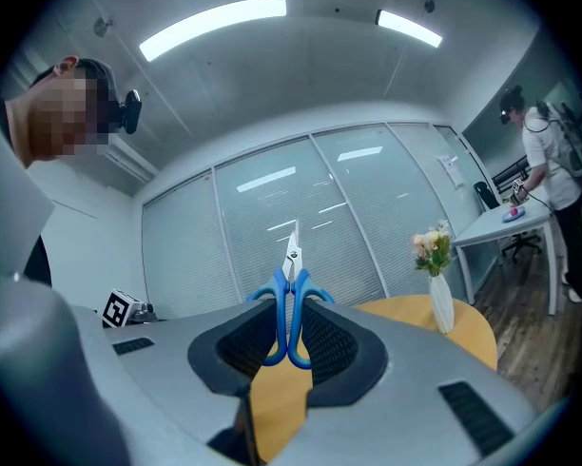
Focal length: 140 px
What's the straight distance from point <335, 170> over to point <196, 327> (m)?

1.440

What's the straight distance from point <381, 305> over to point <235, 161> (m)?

1.767

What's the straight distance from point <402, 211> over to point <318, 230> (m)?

0.839

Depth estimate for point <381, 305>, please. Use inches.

29.5

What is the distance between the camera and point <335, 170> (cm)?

126.1

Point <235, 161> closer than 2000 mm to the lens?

Yes.

